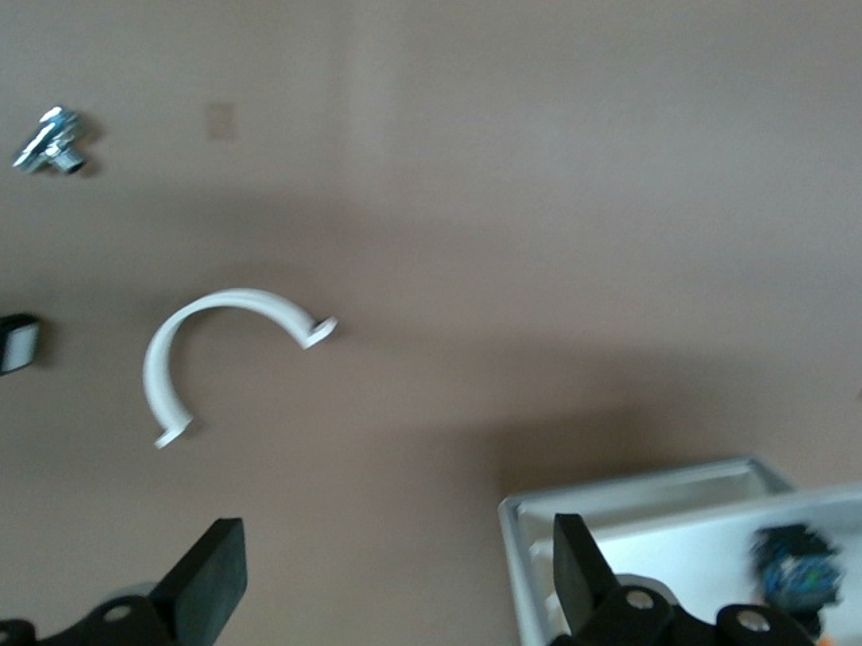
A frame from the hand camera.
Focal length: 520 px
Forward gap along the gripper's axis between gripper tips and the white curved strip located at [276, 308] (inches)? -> 11.9 inches
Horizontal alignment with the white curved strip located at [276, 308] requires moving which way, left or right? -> left
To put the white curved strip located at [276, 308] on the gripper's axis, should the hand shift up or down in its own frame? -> up
